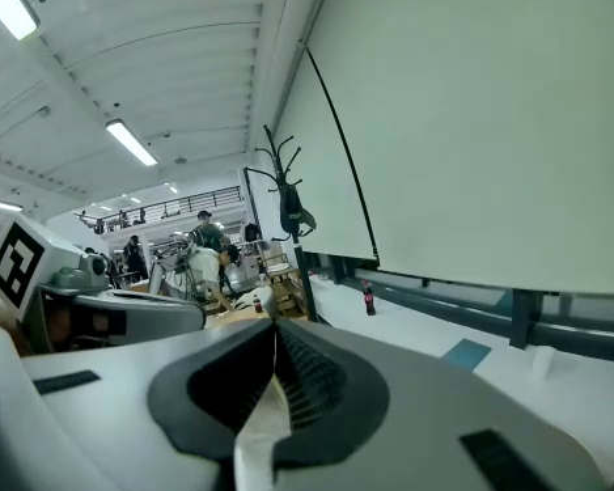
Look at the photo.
In three-dimensional space, how far apart are the spot at pixel (x=151, y=318) and the spot at pixel (x=444, y=240)?

1.02 m

Depth to the spot at pixel (x=227, y=210), please.

4.13 m

Identify the one closer to the camera: the spot at pixel (x=151, y=318) or the spot at pixel (x=444, y=240).

the spot at pixel (x=151, y=318)

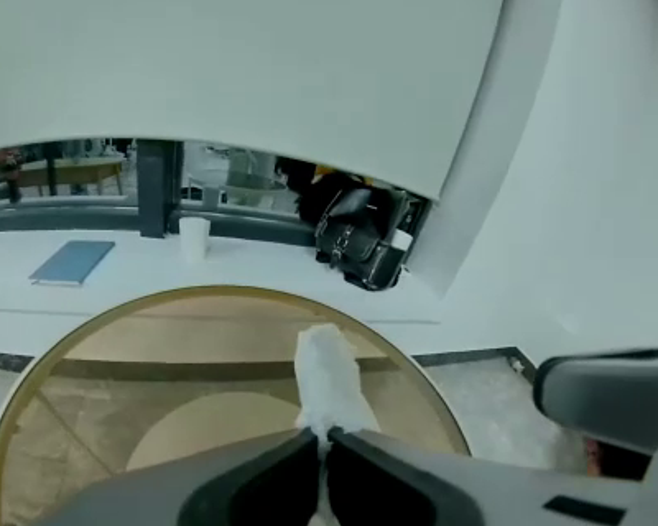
In three-dimensional space, how far apart are the spot at pixel (x=527, y=285) and the spot at pixel (x=466, y=186)?

0.60 m

Depth to the spot at pixel (x=522, y=413), please.

0.96 m

Identify the one closer to the camera: the spot at pixel (x=387, y=355) or the spot at pixel (x=497, y=267).

the spot at pixel (x=387, y=355)

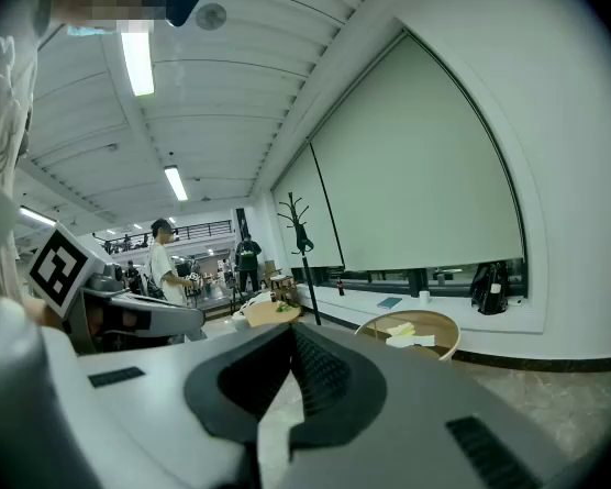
In three-dimensional space, how far apart are the spot at pixel (x=174, y=207) and the spot at pixel (x=284, y=276)?

3.27 m

Depth to the spot at pixel (x=307, y=254), please.

2.83 m

Identify the one closer to the camera: the spot at pixel (x=352, y=129) or the spot at pixel (x=228, y=232).

the spot at pixel (x=352, y=129)

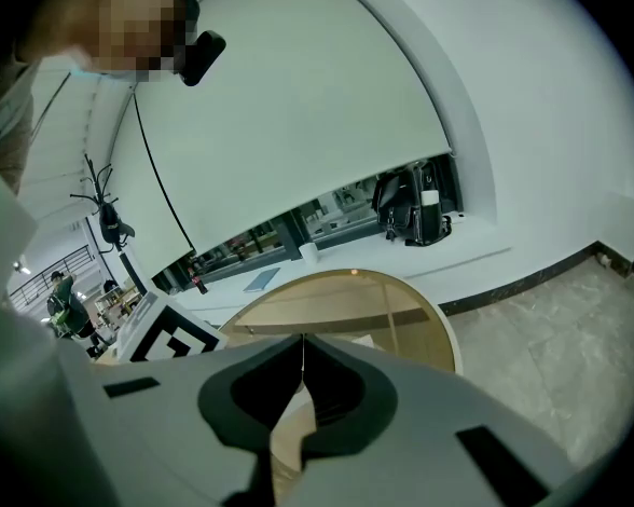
In three-dimensional space, how far apart are the spot at pixel (x=223, y=340) and the spot at pixel (x=216, y=141)?

1.05 m

Depth to the spot at pixel (x=223, y=340), please.

0.11 m

Identify the one closer to the camera: the spot at pixel (x=174, y=231) or the spot at pixel (x=228, y=298).

the spot at pixel (x=228, y=298)

